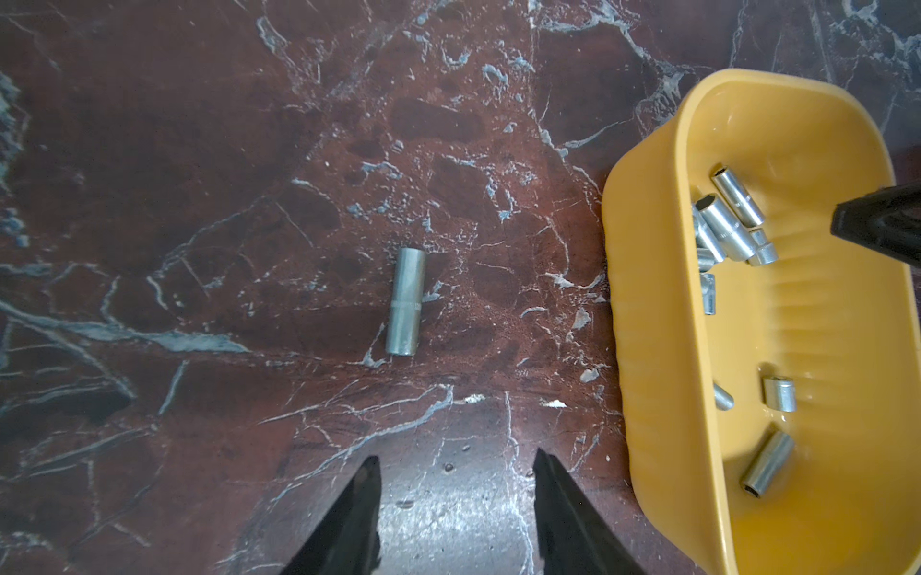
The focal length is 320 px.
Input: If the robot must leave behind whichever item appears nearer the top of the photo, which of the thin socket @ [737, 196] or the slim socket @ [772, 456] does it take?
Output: The slim socket
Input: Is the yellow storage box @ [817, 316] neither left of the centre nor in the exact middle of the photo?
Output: Yes
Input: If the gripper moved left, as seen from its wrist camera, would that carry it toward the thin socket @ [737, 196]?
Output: No
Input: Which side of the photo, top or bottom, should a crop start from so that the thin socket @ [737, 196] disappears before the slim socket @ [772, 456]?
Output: Top
